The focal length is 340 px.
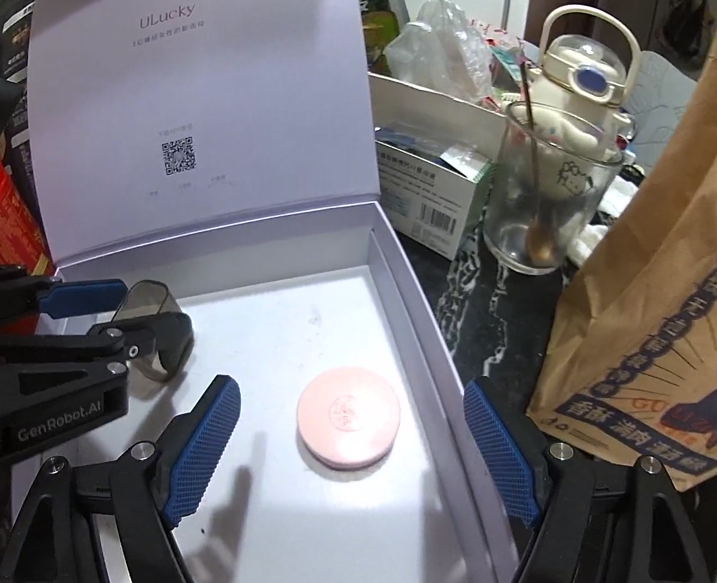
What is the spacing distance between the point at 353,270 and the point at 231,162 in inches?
4.23

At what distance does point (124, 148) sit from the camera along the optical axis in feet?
0.496

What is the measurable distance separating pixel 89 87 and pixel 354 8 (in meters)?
0.164

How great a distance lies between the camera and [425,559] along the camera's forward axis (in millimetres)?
127

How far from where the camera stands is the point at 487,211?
245 millimetres

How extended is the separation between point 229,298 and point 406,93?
7.22 inches

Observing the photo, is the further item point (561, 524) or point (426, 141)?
point (426, 141)

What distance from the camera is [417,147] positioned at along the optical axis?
214 millimetres

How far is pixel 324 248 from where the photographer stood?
0.216 m

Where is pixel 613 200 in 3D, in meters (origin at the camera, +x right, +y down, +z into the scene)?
(0.291, -0.101, 0.302)

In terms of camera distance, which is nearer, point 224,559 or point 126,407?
point 126,407

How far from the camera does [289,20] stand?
0.473 feet

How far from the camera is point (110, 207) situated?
162 mm

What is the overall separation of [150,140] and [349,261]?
0.489ft

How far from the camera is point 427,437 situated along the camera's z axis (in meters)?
0.165

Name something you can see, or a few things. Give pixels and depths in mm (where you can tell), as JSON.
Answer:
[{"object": "glass cup", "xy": [544, 205]}, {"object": "paper bag", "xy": [695, 295]}, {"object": "pink round case", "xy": [348, 418], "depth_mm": 153}, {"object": "white box", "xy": [407, 295], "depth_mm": 173}]

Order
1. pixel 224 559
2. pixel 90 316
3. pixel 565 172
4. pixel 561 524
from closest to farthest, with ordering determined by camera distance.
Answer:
1. pixel 561 524
2. pixel 224 559
3. pixel 565 172
4. pixel 90 316

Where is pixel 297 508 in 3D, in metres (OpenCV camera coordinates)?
(-0.029, 0.107, 0.143)
